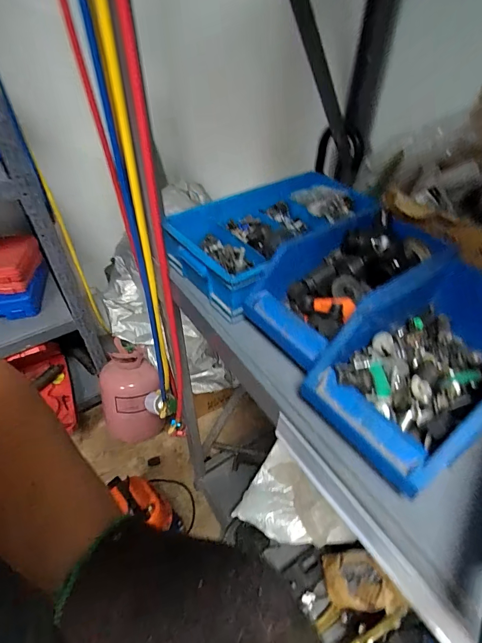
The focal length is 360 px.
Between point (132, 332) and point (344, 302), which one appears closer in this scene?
point (344, 302)

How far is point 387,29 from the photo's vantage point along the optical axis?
0.635 meters

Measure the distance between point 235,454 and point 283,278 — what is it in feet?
2.851

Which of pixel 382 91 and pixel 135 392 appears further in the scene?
pixel 135 392

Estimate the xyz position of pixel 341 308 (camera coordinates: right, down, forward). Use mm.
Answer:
(129, -16, 456)

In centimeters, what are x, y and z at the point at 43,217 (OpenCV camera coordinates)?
(-53.4, -28.3, 96.3)

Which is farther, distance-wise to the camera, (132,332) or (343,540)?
(132,332)

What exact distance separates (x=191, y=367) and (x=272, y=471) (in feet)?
1.522

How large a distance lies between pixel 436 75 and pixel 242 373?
102.4cm

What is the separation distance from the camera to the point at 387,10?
61.5 cm

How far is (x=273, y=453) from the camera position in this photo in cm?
114.6

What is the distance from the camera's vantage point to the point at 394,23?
623 mm

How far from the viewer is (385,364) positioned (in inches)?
15.33

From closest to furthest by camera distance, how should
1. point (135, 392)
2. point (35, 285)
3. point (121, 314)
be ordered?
point (35, 285), point (135, 392), point (121, 314)

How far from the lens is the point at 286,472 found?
1.115 m

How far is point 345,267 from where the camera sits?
0.514 metres

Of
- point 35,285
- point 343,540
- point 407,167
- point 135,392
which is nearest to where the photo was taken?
point 407,167

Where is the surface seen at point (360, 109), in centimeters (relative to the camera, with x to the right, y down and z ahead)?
(24.2, -43.1, 72.1)

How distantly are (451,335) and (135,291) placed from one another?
3.775 ft

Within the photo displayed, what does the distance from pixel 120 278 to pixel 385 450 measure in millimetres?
1262

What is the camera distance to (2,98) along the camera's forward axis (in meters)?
0.756

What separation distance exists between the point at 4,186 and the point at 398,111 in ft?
3.055

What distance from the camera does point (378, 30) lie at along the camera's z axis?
63.9 centimetres
